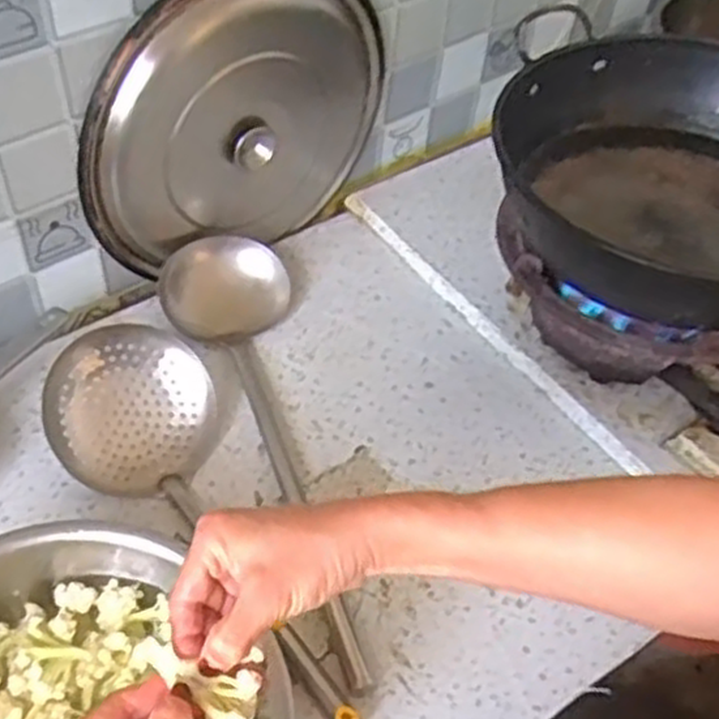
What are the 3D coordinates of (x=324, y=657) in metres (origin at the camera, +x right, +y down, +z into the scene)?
(-0.030, 0.252, 0.730)

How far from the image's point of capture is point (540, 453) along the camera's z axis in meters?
0.891

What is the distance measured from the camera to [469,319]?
1.001 meters

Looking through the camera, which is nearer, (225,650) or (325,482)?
(225,650)

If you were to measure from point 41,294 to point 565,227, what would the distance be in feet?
1.716

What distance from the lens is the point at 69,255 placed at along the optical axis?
35.32 inches

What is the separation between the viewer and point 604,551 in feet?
1.474

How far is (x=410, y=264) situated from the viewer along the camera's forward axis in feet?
3.443

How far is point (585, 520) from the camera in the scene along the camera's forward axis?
0.456m

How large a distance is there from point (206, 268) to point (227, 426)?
17.6cm

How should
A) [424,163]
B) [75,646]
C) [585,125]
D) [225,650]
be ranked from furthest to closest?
[424,163] > [585,125] > [75,646] > [225,650]

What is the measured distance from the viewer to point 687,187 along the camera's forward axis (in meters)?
0.931

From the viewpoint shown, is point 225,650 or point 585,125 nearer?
point 225,650

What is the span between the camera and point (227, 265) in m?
0.946

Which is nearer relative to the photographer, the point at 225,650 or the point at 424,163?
the point at 225,650

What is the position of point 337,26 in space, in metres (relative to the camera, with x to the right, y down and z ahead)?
(-0.026, -0.332, 0.918)

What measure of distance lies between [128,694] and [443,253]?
2.297 feet

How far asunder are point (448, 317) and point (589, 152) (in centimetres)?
22.0

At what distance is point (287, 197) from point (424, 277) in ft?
0.649

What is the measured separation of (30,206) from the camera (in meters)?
0.830

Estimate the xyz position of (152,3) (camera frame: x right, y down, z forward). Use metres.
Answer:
(-0.184, -0.310, 0.783)

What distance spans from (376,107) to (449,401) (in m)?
0.362

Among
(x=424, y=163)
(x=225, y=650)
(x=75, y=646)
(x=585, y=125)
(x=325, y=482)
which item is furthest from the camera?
(x=424, y=163)
